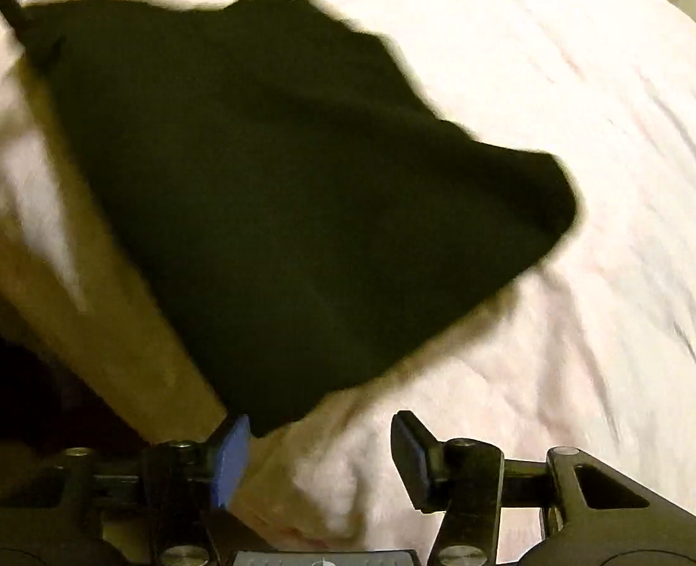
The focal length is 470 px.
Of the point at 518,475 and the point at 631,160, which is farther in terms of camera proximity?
the point at 631,160

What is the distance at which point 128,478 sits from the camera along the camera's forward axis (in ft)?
0.25

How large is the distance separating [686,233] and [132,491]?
508mm

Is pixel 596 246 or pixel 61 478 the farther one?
pixel 596 246

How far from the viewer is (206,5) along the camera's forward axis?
0.35 m

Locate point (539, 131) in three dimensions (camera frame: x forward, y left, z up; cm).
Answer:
(37.7, -17.0, 13.5)

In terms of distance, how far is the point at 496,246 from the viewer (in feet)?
0.92

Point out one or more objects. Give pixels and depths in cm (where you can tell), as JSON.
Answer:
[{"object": "pale bed", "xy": [546, 93], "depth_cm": 41.5}, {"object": "dark garment", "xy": [299, 200]}]

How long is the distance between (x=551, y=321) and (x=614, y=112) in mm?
318

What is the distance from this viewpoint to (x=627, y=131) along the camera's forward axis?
1.432 feet

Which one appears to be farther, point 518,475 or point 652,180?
point 652,180

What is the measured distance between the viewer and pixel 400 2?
424 millimetres

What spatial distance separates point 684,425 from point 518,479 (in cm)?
31.5

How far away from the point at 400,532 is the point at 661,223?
1.252ft

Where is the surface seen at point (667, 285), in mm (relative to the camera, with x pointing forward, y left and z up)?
(346, -283, 2)

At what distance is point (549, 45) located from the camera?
47.1 centimetres

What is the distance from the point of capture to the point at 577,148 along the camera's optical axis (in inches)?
15.16

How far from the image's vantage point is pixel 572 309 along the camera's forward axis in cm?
30.0
